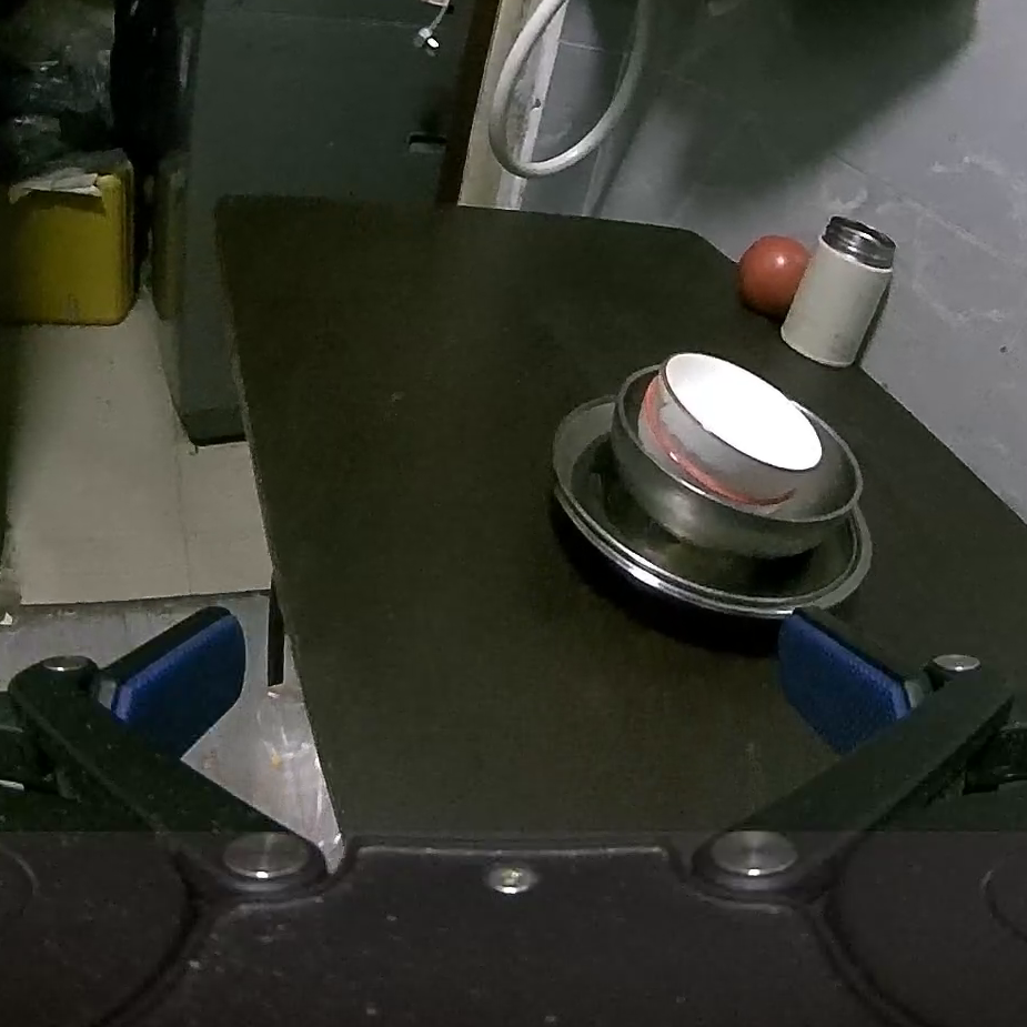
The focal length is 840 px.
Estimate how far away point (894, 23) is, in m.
0.588
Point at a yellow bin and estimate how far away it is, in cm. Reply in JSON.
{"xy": [42, 253], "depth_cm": 160.5}
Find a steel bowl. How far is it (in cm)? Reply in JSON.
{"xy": [702, 520], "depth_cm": 35.2}
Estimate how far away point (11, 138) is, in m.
1.446
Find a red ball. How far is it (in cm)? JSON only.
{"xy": [769, 273], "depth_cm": 67.0}
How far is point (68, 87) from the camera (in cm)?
149.2
